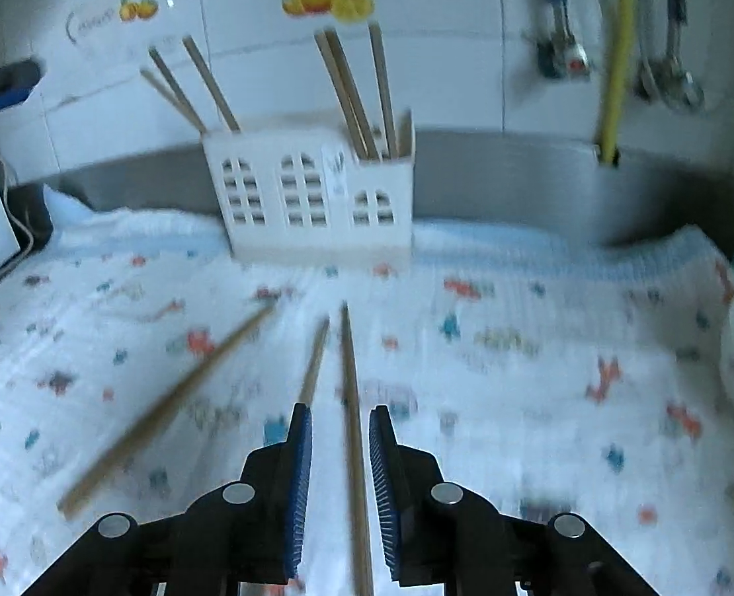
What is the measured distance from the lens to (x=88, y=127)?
1.511 ft

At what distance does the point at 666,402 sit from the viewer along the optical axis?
0.757ft

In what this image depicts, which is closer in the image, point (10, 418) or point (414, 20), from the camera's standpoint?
point (10, 418)

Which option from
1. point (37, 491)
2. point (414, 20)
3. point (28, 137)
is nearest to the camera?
point (37, 491)

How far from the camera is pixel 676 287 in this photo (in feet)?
1.042

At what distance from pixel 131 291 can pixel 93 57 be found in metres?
0.352

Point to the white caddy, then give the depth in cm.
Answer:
(317, 195), 35.6 cm

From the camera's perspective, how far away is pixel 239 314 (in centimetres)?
34.2

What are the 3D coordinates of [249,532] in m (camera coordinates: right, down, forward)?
(-0.021, 0.043, 0.064)

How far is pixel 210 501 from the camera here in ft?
0.220

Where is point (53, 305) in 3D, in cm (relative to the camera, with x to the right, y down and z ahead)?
(-36.5, 0.5, 37.5)

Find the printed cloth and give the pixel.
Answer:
[502, 394]

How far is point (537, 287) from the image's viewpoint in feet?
1.163

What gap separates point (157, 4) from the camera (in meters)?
0.353

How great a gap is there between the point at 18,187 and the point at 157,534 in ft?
2.592

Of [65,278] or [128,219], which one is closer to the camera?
[65,278]

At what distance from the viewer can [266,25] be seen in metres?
0.369

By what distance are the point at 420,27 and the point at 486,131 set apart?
5.23 inches

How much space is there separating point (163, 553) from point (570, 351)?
0.298m
